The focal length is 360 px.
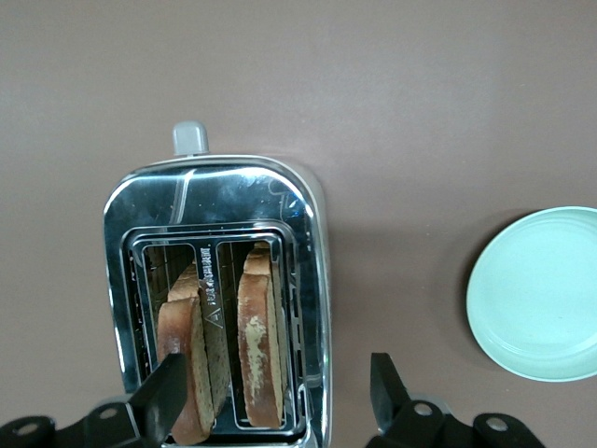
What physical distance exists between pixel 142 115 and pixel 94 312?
0.833 feet

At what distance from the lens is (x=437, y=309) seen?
0.423 m

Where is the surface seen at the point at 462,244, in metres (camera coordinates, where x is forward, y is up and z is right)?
(0.408, -0.018, 0.182)

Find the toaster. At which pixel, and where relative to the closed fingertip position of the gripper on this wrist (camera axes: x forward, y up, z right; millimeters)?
(216, 300), offset (83, 13, -47)

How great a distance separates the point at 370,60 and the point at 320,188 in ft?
0.477

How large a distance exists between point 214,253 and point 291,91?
0.754 ft

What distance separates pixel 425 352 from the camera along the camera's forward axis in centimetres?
43.3

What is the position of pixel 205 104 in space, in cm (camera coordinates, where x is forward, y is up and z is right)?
(40.3, 13.9, -10.7)

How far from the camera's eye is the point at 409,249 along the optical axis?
41.3 cm

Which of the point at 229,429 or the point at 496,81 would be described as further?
the point at 496,81

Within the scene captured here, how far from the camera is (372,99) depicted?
38.9 cm

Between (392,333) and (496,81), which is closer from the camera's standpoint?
(496,81)

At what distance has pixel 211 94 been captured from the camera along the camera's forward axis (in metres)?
0.400

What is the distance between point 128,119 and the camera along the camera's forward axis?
1.351 feet

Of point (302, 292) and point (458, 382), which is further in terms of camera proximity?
point (458, 382)

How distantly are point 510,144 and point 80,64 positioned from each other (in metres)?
0.484

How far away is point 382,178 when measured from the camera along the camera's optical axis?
402 mm

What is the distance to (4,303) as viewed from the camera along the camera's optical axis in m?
0.464
